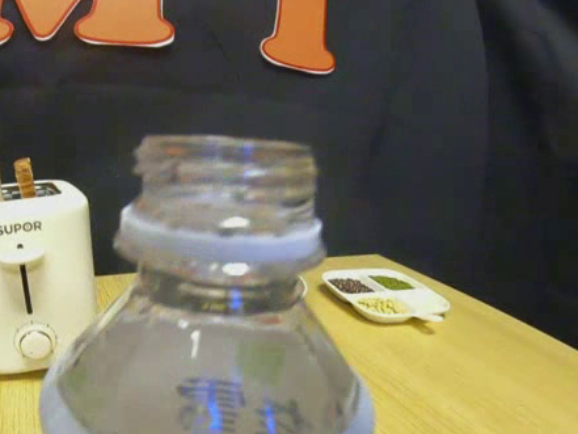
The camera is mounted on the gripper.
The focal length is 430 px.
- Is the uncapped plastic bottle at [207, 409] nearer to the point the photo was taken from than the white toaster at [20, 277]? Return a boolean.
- True
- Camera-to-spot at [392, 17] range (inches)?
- About 33.4 in
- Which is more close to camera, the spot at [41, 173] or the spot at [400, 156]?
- The spot at [41, 173]
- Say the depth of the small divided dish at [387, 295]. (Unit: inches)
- About 23.8 in
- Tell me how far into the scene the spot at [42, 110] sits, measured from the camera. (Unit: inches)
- About 20.2 in
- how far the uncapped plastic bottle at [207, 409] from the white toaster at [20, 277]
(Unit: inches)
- About 11.4 in
